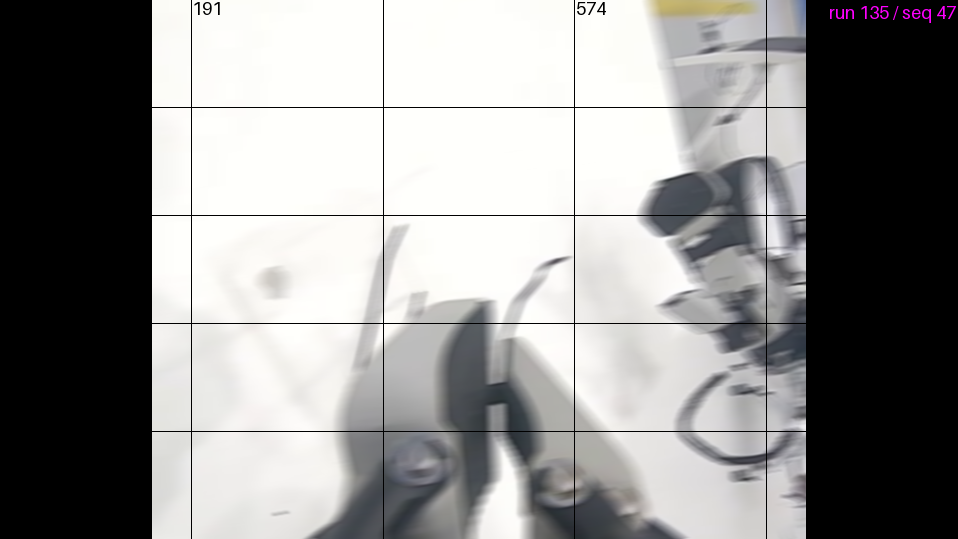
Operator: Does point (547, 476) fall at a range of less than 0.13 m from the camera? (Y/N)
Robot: Y
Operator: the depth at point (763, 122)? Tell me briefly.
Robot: The depth is 3.792 m.
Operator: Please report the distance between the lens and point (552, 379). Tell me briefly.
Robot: 0.114 m, roughly.
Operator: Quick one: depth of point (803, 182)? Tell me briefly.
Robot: It's about 4.347 m away.
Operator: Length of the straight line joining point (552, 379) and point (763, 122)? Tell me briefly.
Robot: I get 4.333 m.
